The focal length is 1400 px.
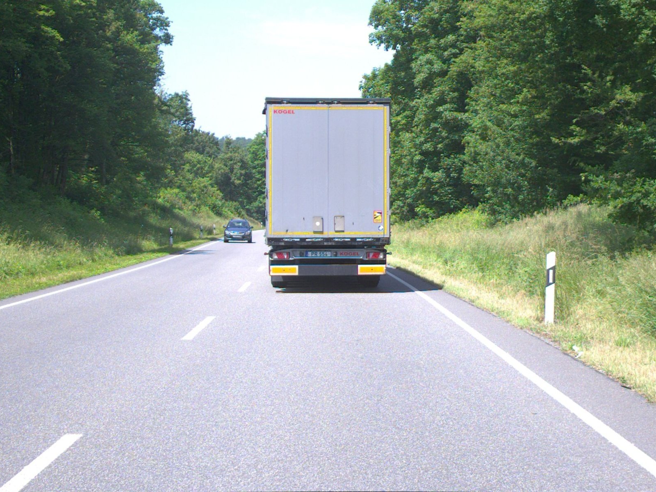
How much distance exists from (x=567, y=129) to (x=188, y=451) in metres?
45.0

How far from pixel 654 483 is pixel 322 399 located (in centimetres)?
426

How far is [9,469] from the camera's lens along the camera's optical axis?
28.2ft

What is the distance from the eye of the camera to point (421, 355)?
15.8 m

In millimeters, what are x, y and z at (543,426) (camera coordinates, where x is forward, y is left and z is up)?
(10396, -1601, -1327)

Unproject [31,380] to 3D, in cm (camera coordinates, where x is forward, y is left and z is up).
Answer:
(1337, 281, -126)

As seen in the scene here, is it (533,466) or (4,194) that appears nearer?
(533,466)

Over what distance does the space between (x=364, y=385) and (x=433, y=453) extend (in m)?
3.73

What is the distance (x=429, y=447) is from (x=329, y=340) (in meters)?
8.43

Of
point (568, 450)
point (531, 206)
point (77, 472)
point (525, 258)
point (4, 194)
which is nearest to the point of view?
point (77, 472)

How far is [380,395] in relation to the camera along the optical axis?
12159mm

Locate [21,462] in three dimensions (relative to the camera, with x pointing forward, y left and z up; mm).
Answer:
(8826, 1919, -1346)

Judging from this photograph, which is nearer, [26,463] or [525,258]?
[26,463]

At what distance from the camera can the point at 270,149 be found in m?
28.0

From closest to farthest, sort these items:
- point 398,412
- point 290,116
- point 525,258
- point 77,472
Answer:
point 77,472 → point 398,412 → point 290,116 → point 525,258

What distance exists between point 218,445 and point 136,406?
2.05 metres

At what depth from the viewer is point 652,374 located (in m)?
13.0

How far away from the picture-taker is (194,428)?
33.6 feet

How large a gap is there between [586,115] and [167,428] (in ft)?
146

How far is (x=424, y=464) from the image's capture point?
868 cm

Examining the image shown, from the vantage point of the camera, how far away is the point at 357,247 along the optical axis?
31184mm

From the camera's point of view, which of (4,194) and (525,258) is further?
(4,194)

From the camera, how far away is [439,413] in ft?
36.3
